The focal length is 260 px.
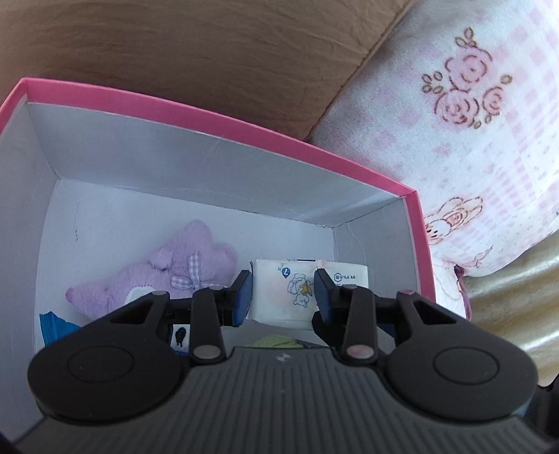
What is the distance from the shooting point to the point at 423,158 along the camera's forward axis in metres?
0.197

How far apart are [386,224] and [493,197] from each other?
18.0 centimetres

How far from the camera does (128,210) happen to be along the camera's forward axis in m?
0.180

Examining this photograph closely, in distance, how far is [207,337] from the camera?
6.7cm

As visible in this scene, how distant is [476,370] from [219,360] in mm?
67

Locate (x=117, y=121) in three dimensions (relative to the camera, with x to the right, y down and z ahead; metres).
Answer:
(-0.085, -0.049, 0.109)

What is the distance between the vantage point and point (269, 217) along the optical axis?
247 mm

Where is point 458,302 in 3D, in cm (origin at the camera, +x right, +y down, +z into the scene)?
(34.8, 17.0, 40.4)

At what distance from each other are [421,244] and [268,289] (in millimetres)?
132

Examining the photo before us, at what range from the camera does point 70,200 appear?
0.510ft

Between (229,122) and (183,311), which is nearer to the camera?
(183,311)

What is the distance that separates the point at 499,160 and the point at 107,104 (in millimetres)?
326

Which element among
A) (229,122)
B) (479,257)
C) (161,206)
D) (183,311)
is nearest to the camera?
(183,311)

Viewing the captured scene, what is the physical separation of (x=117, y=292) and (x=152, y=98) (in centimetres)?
11.2

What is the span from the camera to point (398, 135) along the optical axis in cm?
18.7

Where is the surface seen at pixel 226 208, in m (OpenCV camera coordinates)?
(-0.048, -0.006, 0.226)

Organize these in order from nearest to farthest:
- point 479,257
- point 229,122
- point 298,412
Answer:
point 298,412 → point 229,122 → point 479,257

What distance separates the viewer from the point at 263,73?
12.7 cm

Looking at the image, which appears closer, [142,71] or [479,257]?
[142,71]

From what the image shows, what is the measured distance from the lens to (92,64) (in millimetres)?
89

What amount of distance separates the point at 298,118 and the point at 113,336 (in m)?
0.150

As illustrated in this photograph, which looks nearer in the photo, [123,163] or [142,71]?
[142,71]

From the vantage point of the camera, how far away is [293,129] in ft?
0.533
